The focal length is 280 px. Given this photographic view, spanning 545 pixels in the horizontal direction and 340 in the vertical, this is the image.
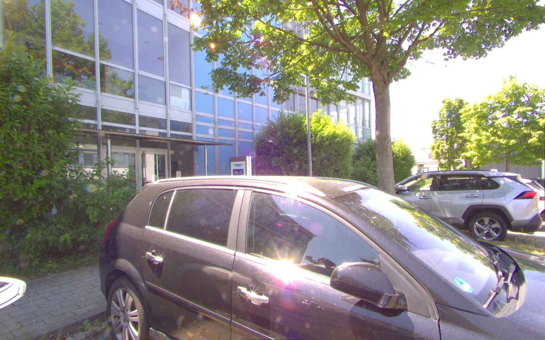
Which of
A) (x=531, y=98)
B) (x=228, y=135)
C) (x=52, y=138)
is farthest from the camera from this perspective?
(x=531, y=98)

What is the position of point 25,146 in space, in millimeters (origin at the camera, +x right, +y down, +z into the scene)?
(-3587, -404, 4048)

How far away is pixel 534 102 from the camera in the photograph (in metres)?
18.4

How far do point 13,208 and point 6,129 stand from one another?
1.31m

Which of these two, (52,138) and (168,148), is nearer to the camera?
(52,138)

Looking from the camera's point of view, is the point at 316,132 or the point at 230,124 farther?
the point at 230,124

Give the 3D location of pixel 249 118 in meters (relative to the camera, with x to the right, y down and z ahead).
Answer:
(-1.18, -2.78, 14.12)

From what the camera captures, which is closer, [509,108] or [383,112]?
[383,112]

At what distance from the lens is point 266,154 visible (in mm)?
11534

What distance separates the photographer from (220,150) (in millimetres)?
12718

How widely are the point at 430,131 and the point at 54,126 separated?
2898 cm

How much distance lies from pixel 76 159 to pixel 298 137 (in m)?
7.26

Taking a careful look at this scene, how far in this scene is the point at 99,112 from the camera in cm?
857

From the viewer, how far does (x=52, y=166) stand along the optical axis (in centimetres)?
444

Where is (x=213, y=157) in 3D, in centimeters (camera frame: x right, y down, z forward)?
(-263, -74, 1237)

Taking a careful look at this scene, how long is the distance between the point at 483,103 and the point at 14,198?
82.0 ft

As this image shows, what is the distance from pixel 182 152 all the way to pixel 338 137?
6.63 meters

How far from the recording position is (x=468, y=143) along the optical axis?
22850 millimetres

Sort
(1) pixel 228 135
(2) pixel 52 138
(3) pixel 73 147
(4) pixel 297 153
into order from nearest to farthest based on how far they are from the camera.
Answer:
(2) pixel 52 138
(3) pixel 73 147
(4) pixel 297 153
(1) pixel 228 135

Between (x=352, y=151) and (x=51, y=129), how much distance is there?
34.5 ft

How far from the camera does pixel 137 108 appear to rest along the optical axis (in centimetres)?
957

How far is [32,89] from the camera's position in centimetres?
419

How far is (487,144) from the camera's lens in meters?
22.4
